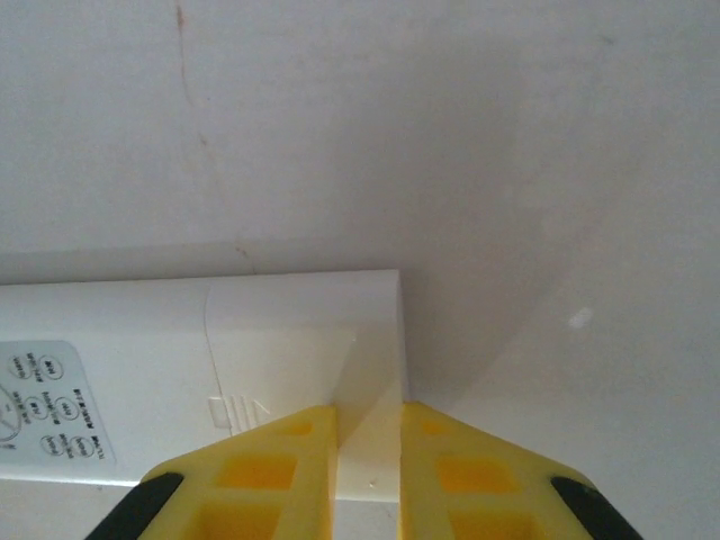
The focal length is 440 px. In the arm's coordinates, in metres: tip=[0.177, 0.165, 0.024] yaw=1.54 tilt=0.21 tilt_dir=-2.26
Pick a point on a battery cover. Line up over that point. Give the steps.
Battery cover: pixel (295, 354)
Going straight down, the gripper lands at: (364, 428)
Gap right in the image ≈ -0.013 m
Gap up in the image ≈ 0.020 m
Image right, in the arm's axes = (cos(yaw), sin(yaw)) = (cos(1.54), sin(1.54)) = (0.031, 1.000)
Image up, in the arm's axes = (-sin(yaw), cos(yaw)) = (-1.000, 0.031)
Move = gap right × image right + gap up × image up = -0.013 × (0.031, 1.000) + 0.020 × (-1.000, 0.031) = (-0.020, -0.012) m
New position = tip + move = (0.177, 0.165) + (-0.020, -0.012) = (0.157, 0.153) m
Length of the move = √((-0.020)² + (-0.012)²) = 0.023 m
Lined up to begin with (within 0.02 m)? 0.023 ≥ 0.02, so no
